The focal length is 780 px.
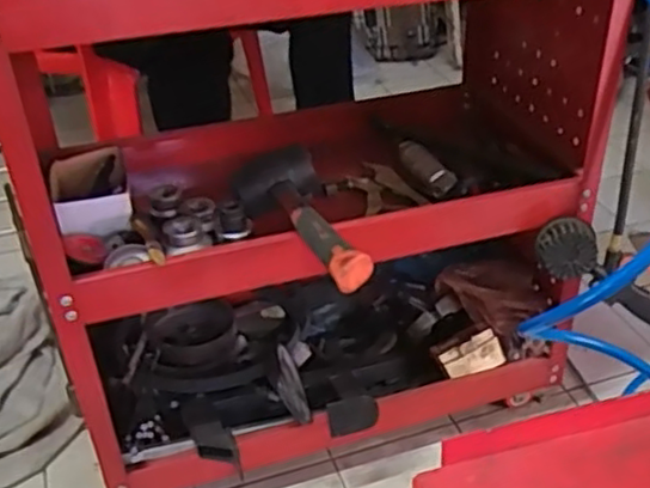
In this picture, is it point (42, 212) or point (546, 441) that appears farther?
point (42, 212)

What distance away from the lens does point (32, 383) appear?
127.8 cm

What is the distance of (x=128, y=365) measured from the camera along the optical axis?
42.92 inches

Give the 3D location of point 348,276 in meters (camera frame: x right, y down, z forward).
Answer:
(0.025, 0.034, 0.757)

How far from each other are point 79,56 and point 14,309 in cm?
47.7

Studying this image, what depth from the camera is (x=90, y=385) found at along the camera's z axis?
945 mm

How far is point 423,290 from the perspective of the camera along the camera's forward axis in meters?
1.211

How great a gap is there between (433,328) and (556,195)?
0.296m

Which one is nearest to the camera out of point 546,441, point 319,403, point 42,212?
point 546,441

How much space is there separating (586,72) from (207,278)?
1.781ft

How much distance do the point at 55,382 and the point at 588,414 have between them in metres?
0.894

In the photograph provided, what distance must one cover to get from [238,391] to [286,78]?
52.68 inches

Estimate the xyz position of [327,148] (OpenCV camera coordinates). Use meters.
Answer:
(0.009, -0.142, 1.217)

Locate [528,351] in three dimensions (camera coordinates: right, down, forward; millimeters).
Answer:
(301, 158, 1113)

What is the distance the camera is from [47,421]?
3.882 feet

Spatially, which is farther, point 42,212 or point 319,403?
point 319,403

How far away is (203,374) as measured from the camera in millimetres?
1118

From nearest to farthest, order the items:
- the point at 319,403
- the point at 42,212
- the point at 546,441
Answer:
the point at 546,441 → the point at 42,212 → the point at 319,403

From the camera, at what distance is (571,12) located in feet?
3.315

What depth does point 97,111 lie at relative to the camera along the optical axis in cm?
165.3

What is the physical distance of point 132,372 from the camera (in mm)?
1072

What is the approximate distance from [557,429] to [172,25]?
20.21 inches
